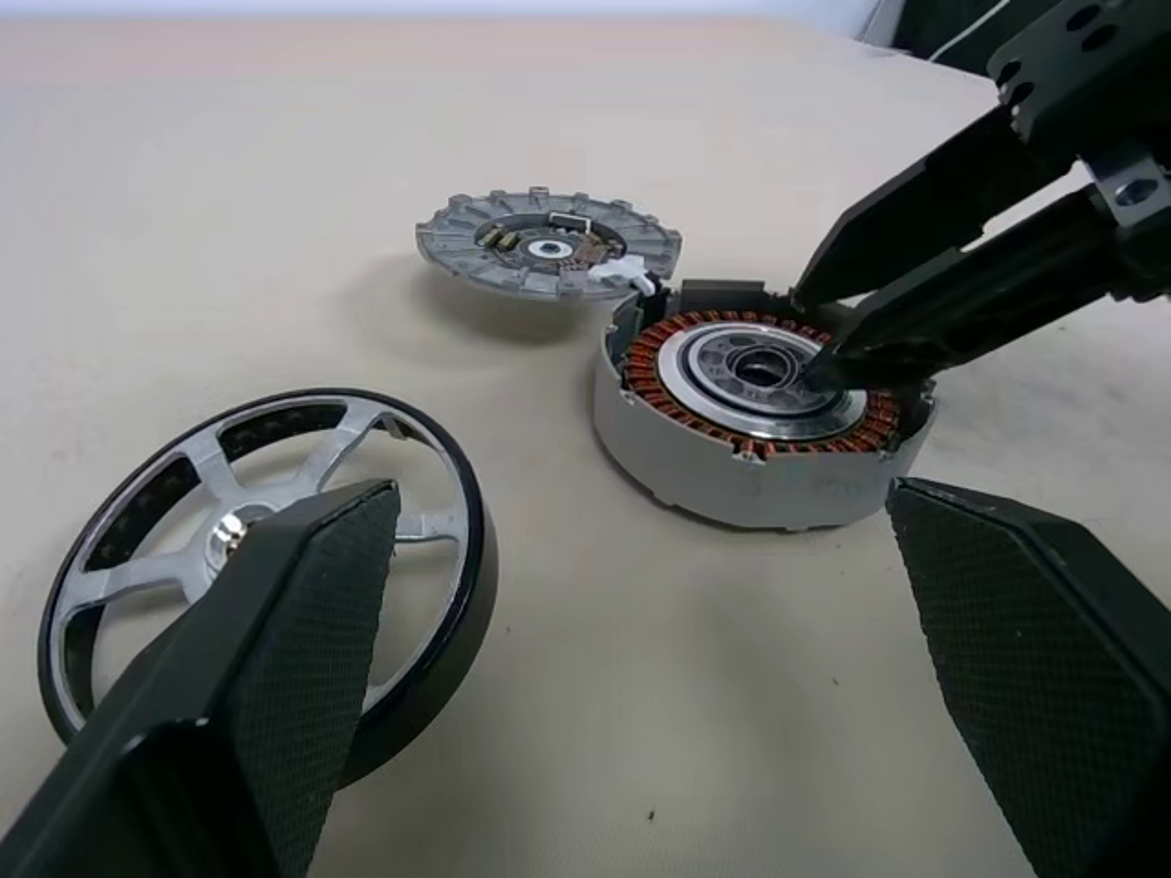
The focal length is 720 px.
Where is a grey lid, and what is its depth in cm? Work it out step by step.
Pixel: (526, 246)
Edges: (418, 228), (675, 261)
Apparent size = √((675 - 418)² + (261 - 228)²) = 259 px
True size ≈ 8.5 cm
Depth = focal length · true size / apparent size = 720 · 8.5 / 259 = 23.6 cm
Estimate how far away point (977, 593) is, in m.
0.080
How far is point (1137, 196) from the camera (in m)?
0.125
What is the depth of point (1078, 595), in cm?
6.5
